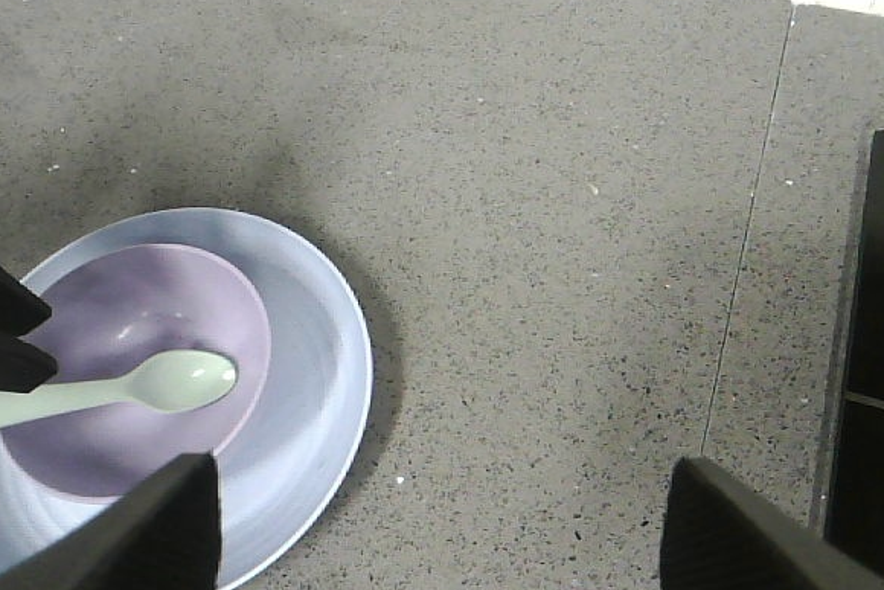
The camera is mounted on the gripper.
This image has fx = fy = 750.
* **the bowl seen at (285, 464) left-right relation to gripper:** left
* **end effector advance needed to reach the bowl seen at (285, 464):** 232 mm
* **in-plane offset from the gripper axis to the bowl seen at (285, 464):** left by 81 mm, then down by 135 mm
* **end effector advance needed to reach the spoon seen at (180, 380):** 265 mm
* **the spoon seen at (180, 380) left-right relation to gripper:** left
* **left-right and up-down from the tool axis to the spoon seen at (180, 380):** left by 141 mm, then down by 103 mm
